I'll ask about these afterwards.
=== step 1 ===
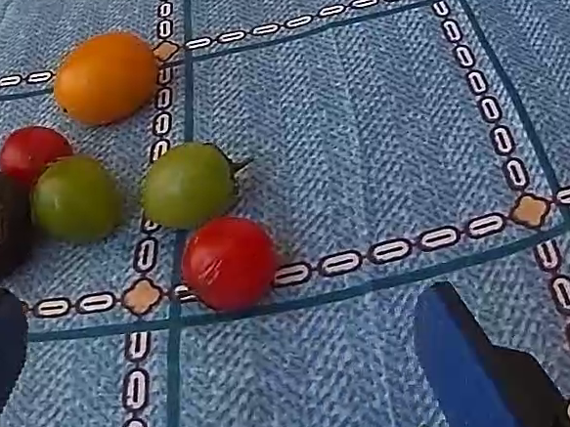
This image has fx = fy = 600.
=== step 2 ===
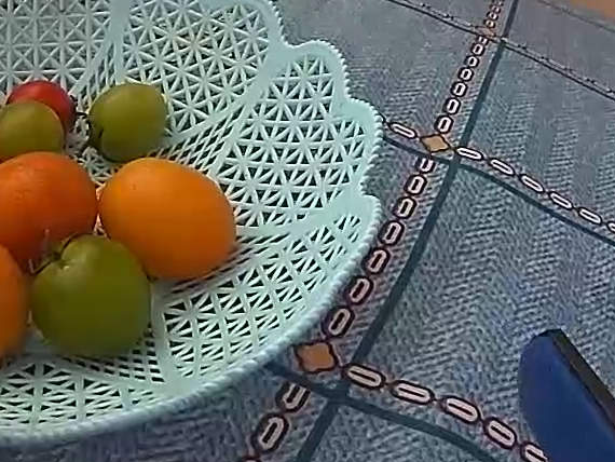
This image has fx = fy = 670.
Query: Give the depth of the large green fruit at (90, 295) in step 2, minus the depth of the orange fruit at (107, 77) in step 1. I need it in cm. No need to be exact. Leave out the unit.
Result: -6
